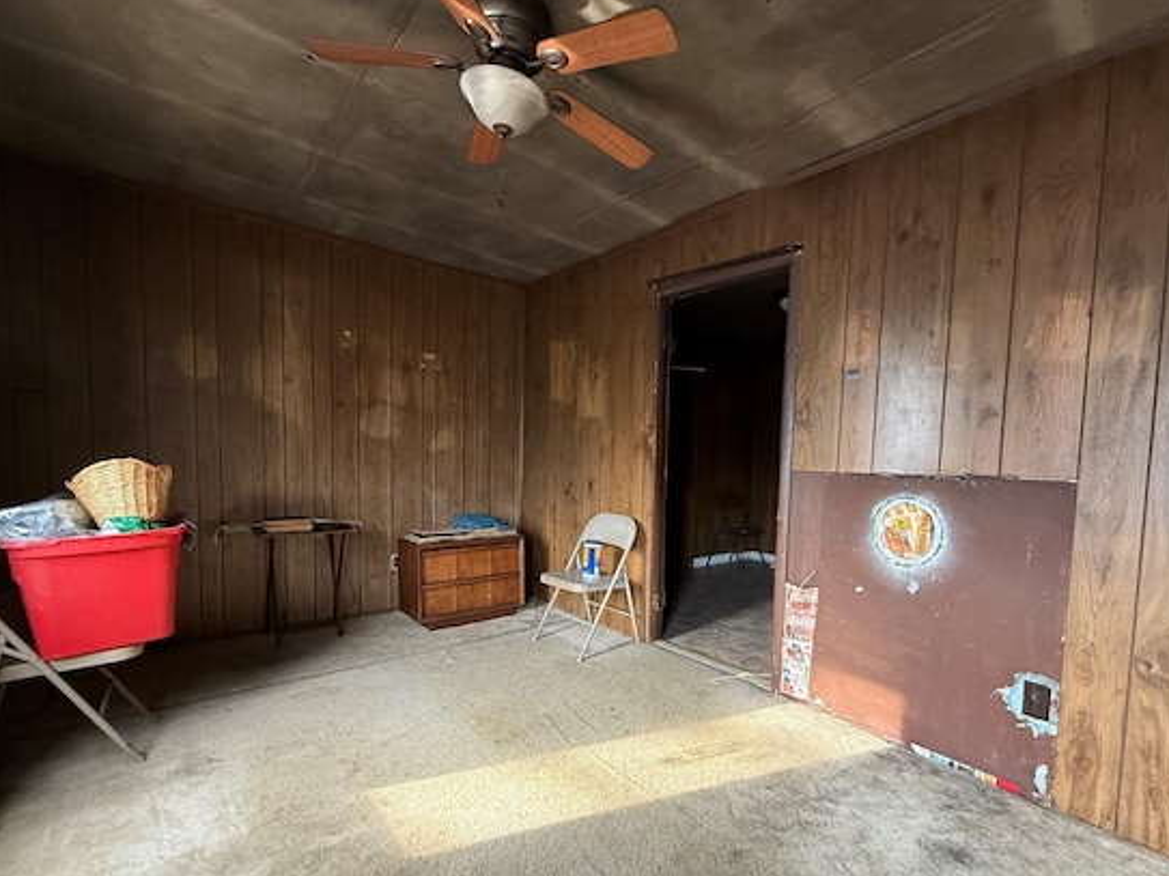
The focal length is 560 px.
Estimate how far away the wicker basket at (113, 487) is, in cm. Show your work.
Opposite edges: (65, 486), (172, 480)
Actual span ≈ 34.5 cm
Span in the image = √((172 - 65)² + (486 - 480)²) = 107 px
Depth = focal length × actual span / span in the image = 560 × 34.5 / 107 = 180.6 cm
